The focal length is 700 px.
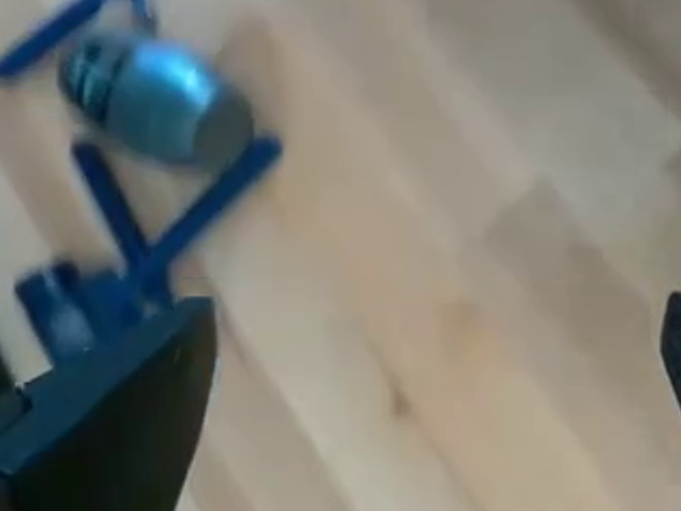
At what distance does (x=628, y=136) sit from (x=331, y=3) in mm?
120

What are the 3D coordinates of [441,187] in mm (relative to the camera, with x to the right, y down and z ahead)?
(35, -24, 242)

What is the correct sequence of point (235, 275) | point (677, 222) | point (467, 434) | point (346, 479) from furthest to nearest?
point (235, 275)
point (346, 479)
point (467, 434)
point (677, 222)

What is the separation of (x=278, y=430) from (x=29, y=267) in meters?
0.162

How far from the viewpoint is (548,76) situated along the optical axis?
8.64 inches

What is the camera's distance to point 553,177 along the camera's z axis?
221 mm

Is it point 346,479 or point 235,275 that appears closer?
point 346,479

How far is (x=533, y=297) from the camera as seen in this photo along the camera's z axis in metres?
0.228

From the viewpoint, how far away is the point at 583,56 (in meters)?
0.213

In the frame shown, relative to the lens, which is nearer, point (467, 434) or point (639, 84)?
point (639, 84)

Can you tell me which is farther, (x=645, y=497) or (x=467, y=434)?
(x=467, y=434)

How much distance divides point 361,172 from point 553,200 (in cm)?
7.2

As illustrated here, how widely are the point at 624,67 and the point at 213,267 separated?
0.582ft

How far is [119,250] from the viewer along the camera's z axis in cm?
32.6

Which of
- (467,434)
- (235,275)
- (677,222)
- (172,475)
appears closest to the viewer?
(172,475)

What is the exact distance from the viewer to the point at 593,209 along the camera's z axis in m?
0.216

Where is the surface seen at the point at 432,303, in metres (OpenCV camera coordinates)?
(0.033, 0.017, 0.247)

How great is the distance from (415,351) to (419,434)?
0.099ft

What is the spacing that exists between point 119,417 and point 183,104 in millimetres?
188

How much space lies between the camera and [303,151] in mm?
270

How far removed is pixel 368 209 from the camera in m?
0.257

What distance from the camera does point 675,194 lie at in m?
0.203

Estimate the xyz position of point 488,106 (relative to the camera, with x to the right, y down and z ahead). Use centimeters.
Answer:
(5.0, -5.0, 23.1)
